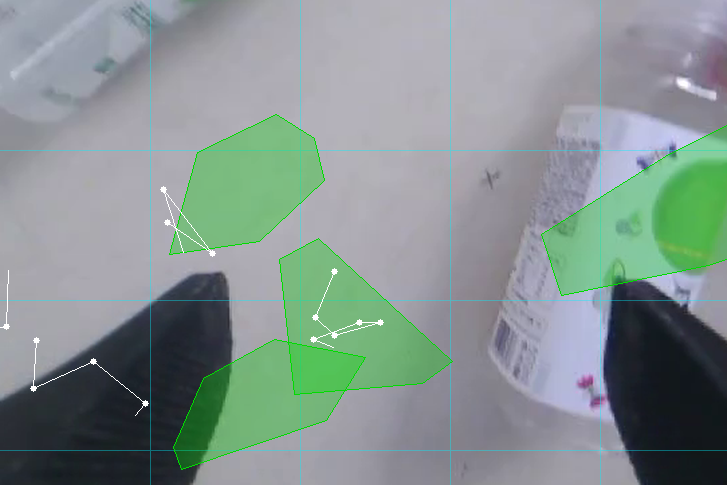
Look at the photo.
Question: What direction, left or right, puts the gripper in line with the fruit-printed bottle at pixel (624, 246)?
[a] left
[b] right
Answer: b

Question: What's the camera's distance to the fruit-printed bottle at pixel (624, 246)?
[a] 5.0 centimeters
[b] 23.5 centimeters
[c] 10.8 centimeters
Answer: b

